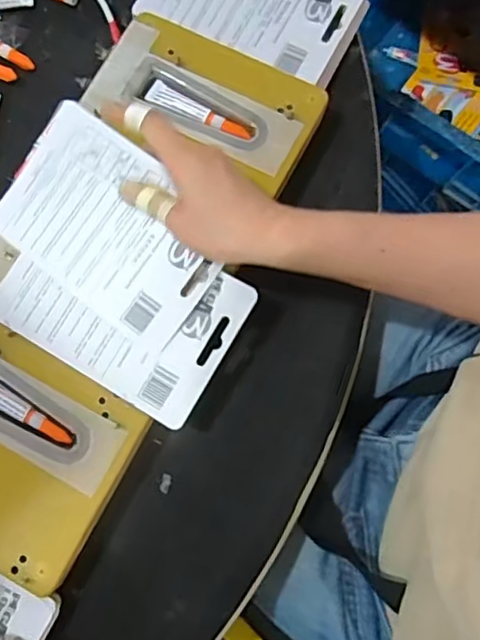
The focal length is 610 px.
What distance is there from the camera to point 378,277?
385 mm

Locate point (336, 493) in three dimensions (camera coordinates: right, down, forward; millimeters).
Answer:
(74, 140, 514)

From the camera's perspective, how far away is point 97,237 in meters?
0.42

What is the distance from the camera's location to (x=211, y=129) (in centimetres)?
47.0

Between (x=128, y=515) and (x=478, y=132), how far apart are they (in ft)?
2.37

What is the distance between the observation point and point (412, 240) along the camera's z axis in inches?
14.63

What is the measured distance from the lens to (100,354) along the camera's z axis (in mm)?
420

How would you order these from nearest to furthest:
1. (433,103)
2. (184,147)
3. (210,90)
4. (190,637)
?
(184,147) → (190,637) → (210,90) → (433,103)

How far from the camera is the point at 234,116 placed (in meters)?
0.47

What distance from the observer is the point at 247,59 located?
1.602 ft

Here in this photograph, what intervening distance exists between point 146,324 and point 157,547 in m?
0.16

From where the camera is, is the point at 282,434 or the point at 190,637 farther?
the point at 282,434

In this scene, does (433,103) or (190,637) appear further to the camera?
(433,103)

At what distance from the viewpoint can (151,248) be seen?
0.42 m

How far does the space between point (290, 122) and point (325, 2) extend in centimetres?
12.9

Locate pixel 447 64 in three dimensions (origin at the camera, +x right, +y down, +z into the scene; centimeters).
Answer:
(28.4, -36.1, 89.2)

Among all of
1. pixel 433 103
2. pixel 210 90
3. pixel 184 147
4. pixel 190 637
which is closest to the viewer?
pixel 184 147

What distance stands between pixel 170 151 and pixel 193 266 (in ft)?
0.27

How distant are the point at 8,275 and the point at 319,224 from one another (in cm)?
22.4

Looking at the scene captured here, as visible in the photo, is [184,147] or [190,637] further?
[190,637]

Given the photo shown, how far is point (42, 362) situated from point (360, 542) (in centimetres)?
28.1

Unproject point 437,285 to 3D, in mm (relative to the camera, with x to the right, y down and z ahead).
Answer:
(114, -22, 379)

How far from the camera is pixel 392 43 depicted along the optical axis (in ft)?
2.98
